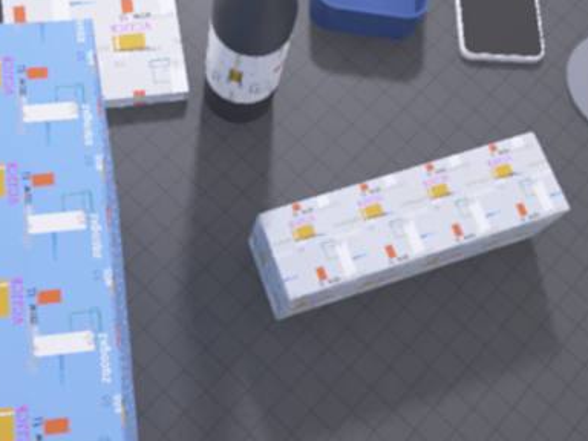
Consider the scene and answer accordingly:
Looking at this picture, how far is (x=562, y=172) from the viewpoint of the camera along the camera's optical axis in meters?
0.735

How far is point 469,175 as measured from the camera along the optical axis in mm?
641

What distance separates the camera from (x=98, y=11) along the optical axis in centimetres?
69.9

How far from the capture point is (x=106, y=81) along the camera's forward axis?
680 millimetres

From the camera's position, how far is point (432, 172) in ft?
2.090

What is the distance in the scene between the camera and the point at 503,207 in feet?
2.090

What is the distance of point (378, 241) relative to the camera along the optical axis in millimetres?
614

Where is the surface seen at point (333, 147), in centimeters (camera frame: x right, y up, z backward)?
(3.3, 6.1, -71.0)

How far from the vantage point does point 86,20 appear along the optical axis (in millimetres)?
396

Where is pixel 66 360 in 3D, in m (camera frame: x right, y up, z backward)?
(-0.094, -0.058, -0.347)

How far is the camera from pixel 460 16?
75.9 centimetres
